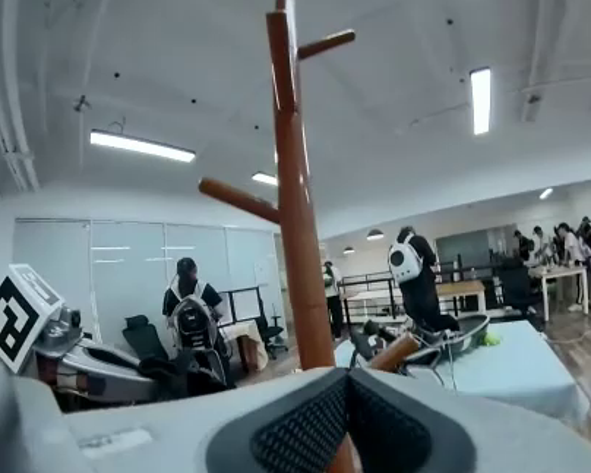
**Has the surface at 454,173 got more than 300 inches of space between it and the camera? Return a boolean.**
False

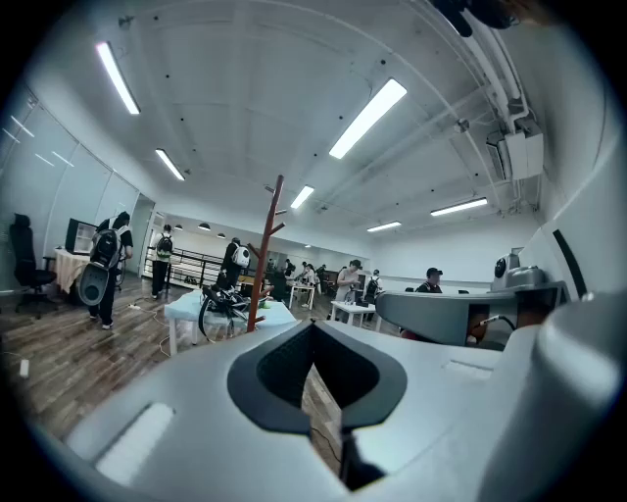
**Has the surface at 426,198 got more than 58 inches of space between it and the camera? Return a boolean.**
True

